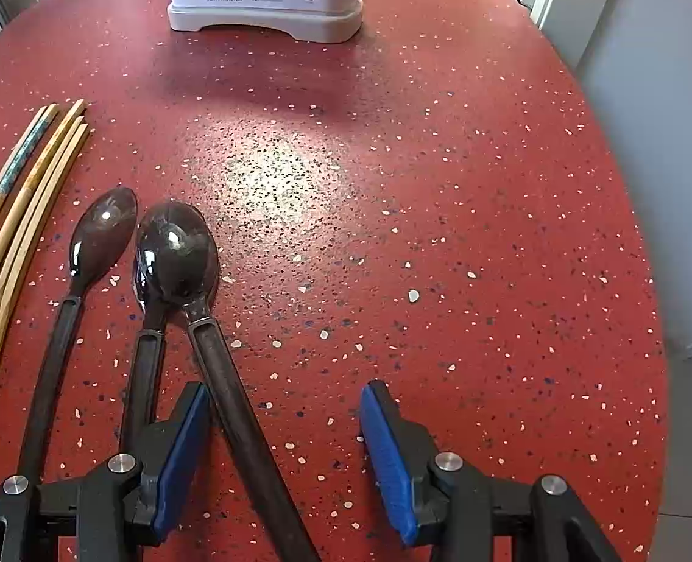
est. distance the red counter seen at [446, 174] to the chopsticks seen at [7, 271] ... 8.7 inches
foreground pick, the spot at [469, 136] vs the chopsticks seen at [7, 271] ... the chopsticks seen at [7, 271]
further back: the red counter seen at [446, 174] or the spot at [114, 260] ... the red counter seen at [446, 174]
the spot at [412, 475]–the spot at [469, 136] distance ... 7.3 inches
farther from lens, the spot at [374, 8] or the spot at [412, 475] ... the spot at [374, 8]
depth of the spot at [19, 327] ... 4.6 inches
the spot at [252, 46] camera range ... 8.8 inches
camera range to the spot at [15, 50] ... 9.4 inches
